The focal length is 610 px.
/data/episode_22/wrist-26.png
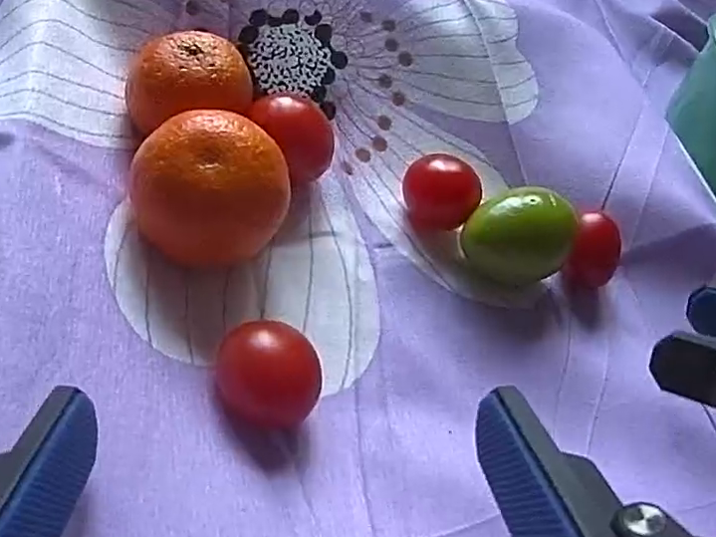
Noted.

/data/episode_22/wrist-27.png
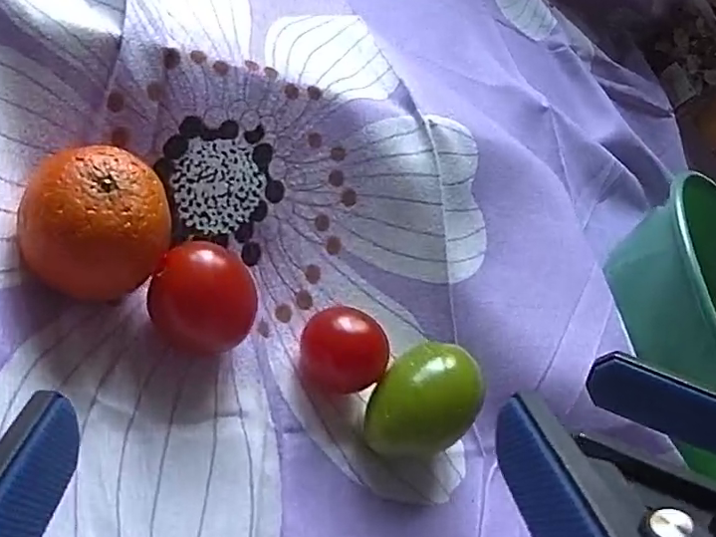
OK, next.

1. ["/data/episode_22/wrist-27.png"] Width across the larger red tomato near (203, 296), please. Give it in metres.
Width-wise, the larger red tomato near (203, 296) comes in at 0.031 m.
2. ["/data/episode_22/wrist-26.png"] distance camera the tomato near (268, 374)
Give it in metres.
The range from the camera to the tomato near (268, 374) is 0.145 m.
